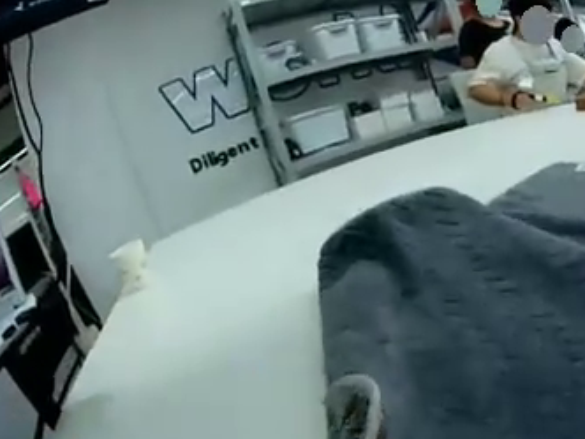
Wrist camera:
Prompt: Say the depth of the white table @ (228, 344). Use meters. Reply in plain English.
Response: The white table @ (228, 344) is at a depth of 0.35 m.

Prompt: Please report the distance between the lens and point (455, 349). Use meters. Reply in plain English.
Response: In this image, the depth of point (455, 349) is roughly 0.21 m.

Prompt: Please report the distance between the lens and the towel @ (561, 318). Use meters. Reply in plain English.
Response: From the viewpoint of this photo, the towel @ (561, 318) is 0.19 m away.

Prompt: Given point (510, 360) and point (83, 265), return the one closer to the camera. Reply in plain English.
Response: Of point (510, 360) and point (83, 265), the camera is closer to point (510, 360).

